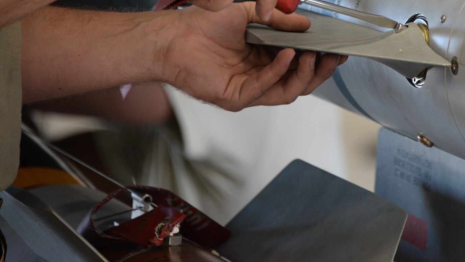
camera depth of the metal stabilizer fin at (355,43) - 87.0 centimeters
